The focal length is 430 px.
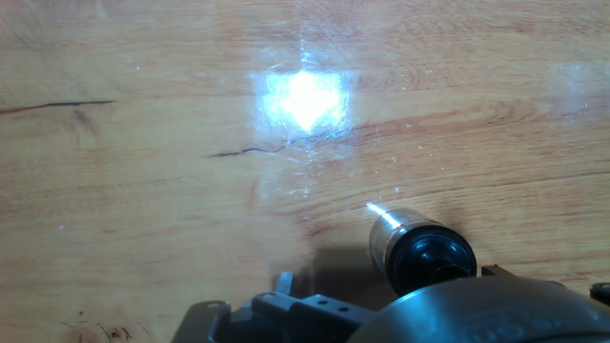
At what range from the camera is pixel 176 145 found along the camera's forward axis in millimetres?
426

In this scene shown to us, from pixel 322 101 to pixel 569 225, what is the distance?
0.892ft

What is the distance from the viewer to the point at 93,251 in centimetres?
43.0

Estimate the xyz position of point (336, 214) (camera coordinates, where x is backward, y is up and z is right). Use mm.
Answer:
(-427, -41, 26)

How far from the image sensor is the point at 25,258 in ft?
1.414

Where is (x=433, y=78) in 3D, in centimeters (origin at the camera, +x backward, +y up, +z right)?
(-42.3, 9.3, 12.0)

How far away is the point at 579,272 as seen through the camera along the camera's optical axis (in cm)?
42.8

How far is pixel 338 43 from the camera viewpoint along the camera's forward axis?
1.387 ft

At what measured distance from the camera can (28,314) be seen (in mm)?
433

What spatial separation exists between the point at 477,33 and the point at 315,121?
0.588 feet

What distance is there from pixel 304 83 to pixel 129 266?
0.825ft

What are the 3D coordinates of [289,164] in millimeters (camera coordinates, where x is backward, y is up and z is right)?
(-426, 9, -22)

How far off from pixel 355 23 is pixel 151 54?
0.203 m

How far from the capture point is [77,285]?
43.2 cm

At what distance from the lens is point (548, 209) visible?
0.426 metres

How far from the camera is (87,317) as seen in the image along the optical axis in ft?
1.420

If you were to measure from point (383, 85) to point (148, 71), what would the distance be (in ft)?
0.759

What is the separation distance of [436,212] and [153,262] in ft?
0.933
